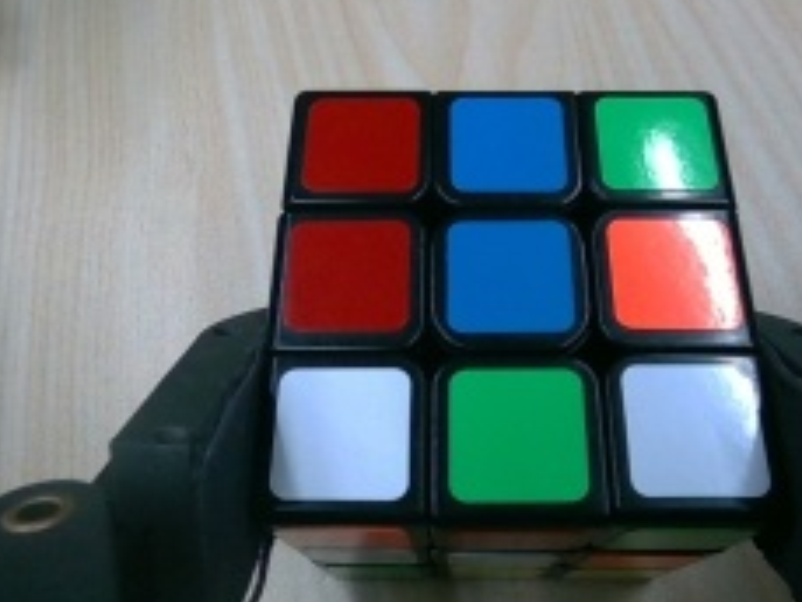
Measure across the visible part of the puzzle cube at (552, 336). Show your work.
Actual size ~ 4.8 cm
Endpoints: (271, 336), (751, 336)
Size in pixels = 751 - 271 = 480 px
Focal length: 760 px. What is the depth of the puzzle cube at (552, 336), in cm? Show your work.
Depth = focal length * actual size / size in pixels = 760 * 4.8 / 480 = 7.6 cm
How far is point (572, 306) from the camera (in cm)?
7.6
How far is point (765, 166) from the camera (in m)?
0.161
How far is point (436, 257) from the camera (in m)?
0.078
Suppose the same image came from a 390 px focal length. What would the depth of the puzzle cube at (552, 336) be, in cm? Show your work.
Depth = focal length * actual size / size in pixels = 390 * 4.8 / 480 = 3.9 cm
